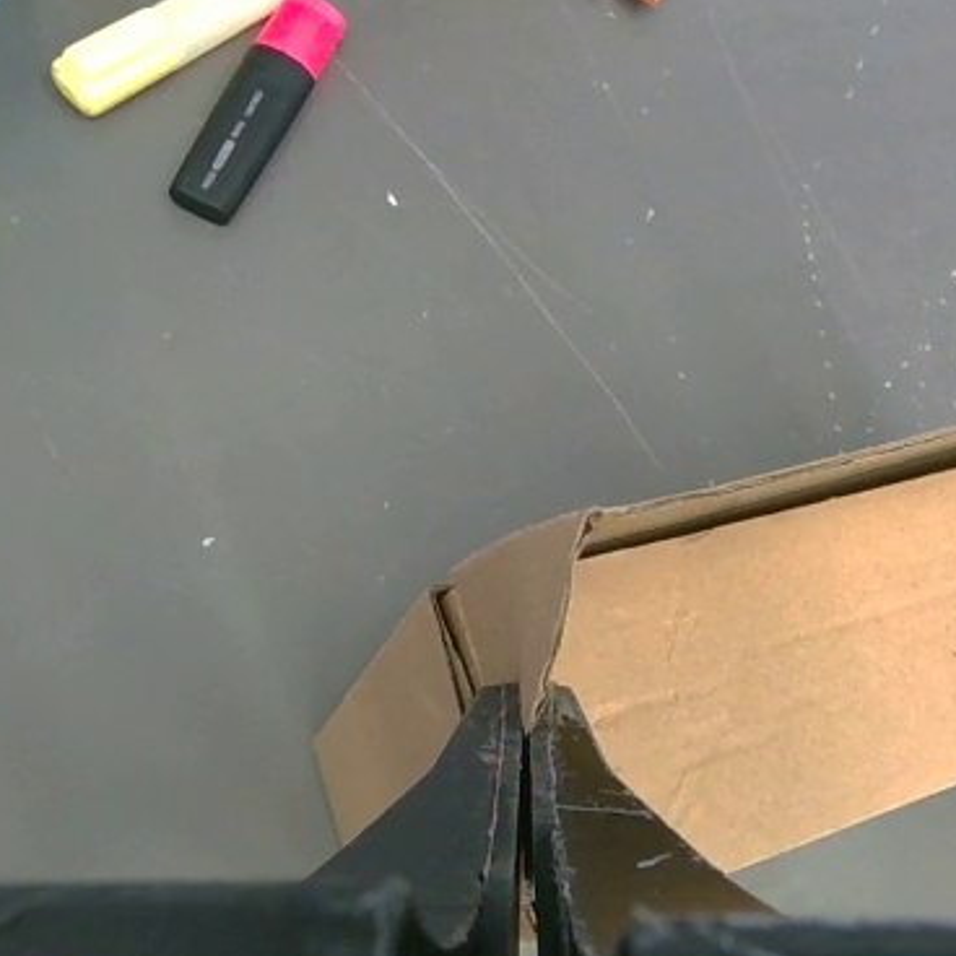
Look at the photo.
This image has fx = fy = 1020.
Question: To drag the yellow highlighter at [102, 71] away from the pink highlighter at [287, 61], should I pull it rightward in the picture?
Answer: no

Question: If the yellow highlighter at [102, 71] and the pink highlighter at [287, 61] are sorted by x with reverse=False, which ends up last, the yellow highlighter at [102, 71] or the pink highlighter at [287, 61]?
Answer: the pink highlighter

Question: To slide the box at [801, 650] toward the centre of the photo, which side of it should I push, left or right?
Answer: right

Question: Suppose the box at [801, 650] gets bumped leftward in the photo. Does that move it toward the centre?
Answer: yes

